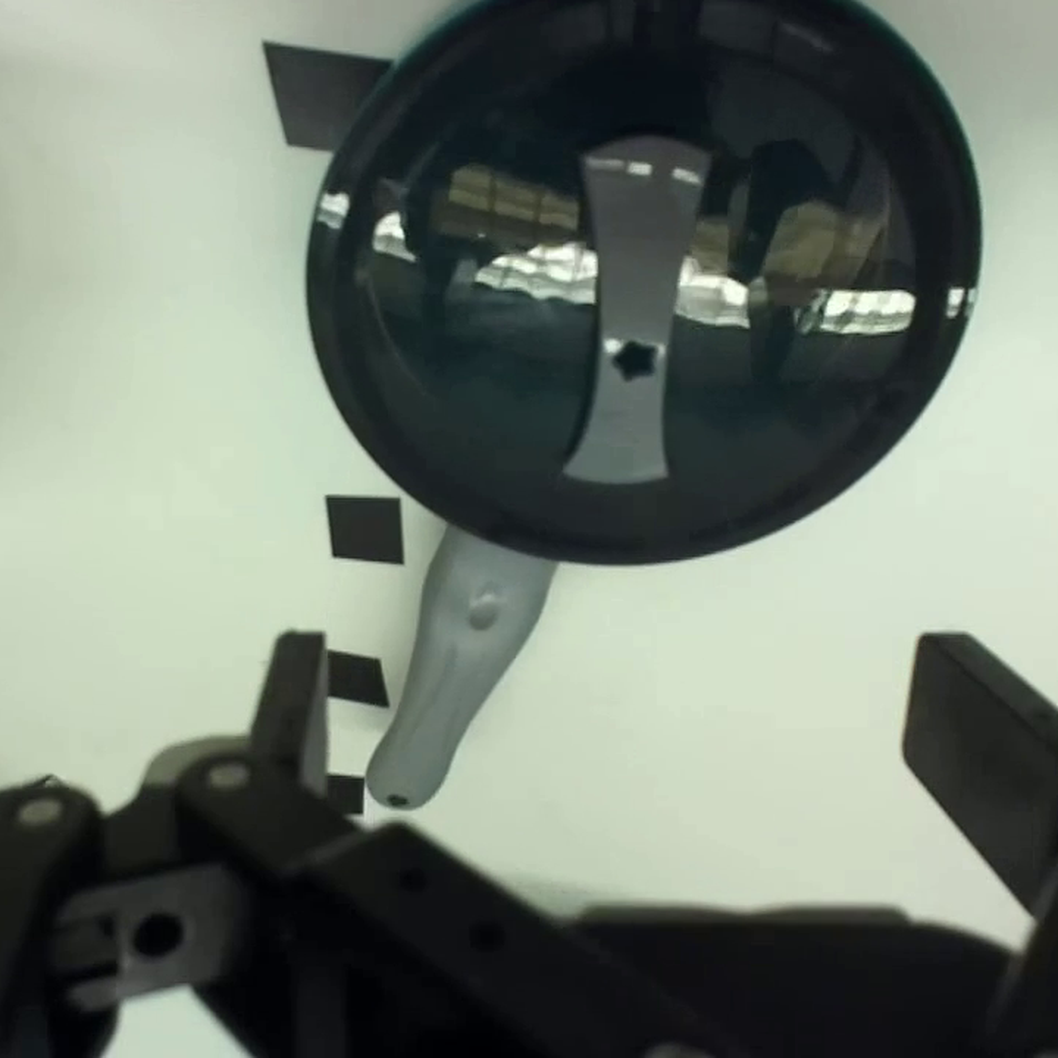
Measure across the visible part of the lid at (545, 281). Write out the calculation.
Physical span ≈ 11.1 cm
Edges: (309, 281), (974, 281)
Span in the image = 974 - 309 = 665 px
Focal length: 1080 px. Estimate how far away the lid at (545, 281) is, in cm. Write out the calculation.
Distance = focal length * physical span / span in the image = 1080 * 11.1 / 665 = 18.0 cm
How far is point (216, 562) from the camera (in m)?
0.28
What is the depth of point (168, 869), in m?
0.11
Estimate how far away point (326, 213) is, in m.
0.19
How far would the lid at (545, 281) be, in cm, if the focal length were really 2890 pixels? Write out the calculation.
Distance = focal length * physical span / span in the image = 2890 * 11.1 / 665 = 48.2 cm
